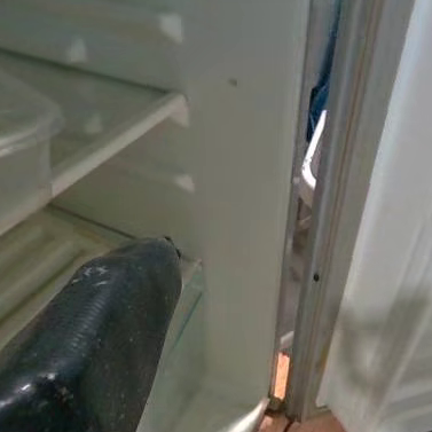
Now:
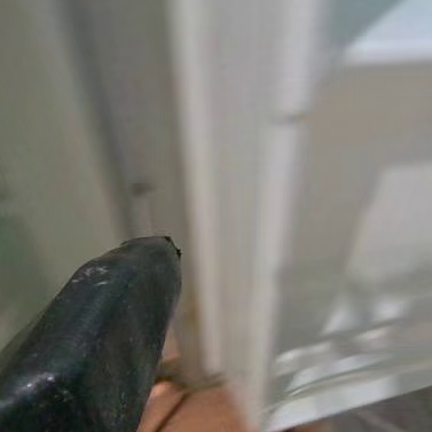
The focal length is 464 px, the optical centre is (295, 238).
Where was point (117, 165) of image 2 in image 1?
[294, 263]
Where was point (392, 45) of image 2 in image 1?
out of view
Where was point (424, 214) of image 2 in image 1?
out of view
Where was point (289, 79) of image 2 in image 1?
out of view
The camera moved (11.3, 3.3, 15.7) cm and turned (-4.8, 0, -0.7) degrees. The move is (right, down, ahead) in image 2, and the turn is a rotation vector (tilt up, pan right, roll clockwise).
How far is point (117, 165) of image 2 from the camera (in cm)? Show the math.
In image 1: (294, 263)
Lens distortion: small
Without the rotation = (294, 263) rotated by (4.8, 0, 0.7) degrees = (294, 224)
Disparity in x = 294 - 117 = 177 px
Pixels from centre = 294 - 295 = -1 px
Depth = (focal length * move right - pixels from centre * move ahead) / disparity = (464 * 11.3 - (-1) * 15.7) / 177 = (5243.2 - (-15.7)) / 177 = 5258.9 / 177 = 29.7 cm
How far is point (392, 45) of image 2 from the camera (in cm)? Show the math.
In image 1: out of view, so can't triangulate
Depth: about 17.8 cm
